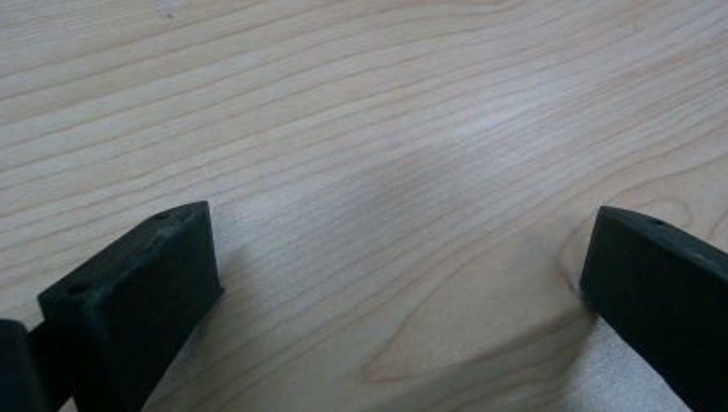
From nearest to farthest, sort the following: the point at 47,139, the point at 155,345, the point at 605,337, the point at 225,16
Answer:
the point at 155,345 < the point at 605,337 < the point at 47,139 < the point at 225,16

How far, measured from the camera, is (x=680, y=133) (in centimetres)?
11.7

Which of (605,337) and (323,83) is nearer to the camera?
(605,337)

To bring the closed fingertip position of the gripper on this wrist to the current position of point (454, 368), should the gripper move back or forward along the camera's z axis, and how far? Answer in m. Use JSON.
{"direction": "back", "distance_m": 0.024}

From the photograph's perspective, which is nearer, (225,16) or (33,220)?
(33,220)

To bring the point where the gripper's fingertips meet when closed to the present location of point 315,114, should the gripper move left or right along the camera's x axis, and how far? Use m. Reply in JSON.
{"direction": "left", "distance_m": 0.025}

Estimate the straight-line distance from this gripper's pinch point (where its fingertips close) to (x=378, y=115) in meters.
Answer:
0.037

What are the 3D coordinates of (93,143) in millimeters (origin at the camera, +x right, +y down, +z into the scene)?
(-84, -20, 115)

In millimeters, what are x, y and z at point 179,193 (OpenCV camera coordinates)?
(-54, -4, 108)

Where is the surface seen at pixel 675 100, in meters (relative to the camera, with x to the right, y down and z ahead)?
(0.103, -0.035, 0.123)

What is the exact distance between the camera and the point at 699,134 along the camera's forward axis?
117 millimetres

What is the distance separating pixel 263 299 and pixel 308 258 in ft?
0.051

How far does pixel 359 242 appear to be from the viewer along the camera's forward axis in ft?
0.335

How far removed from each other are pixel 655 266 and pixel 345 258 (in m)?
0.067

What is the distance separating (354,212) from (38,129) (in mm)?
104

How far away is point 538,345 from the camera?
3.59 inches

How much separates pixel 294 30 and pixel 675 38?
0.139m

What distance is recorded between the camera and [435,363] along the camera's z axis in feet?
0.294

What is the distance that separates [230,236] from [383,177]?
4.6cm

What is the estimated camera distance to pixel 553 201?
0.352 feet

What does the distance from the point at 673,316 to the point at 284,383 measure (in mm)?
79

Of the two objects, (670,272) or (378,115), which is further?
(378,115)

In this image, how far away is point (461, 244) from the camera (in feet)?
0.334

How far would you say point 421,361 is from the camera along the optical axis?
0.090 meters

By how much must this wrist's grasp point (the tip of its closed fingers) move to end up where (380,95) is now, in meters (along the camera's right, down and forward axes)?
(-0.004, -0.044, 0.010)

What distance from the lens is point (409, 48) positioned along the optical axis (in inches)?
5.19

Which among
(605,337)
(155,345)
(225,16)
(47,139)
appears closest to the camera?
(155,345)
